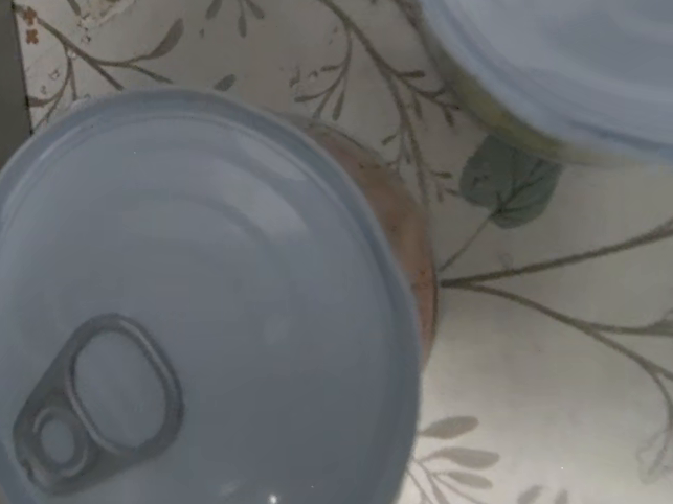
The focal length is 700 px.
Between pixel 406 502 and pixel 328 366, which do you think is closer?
pixel 328 366

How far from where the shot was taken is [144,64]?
163 millimetres

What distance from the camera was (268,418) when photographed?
0.339ft

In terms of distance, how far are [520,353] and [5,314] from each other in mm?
103

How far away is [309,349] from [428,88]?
73 millimetres

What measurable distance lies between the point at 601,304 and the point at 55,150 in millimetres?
110

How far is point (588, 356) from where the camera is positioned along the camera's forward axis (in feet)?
0.51

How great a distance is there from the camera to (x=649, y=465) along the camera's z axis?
0.16 metres

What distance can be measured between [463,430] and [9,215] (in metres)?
0.10

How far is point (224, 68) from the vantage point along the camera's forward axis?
16.0 centimetres

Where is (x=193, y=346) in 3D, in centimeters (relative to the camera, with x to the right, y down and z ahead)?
(-2.2, 1.3, 10.4)

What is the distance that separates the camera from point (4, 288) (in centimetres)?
10.8

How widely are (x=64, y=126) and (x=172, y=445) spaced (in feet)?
0.16

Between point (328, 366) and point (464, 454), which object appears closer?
point (328, 366)

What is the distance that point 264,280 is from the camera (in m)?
0.10

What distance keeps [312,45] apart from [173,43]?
34 mm

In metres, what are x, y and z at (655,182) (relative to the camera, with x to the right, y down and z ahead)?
(0.058, -0.013, 0.151)

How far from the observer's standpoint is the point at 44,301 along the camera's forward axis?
107 mm

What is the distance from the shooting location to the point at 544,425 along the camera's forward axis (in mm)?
159

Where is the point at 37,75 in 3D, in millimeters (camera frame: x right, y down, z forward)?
(-78, -43, 168)
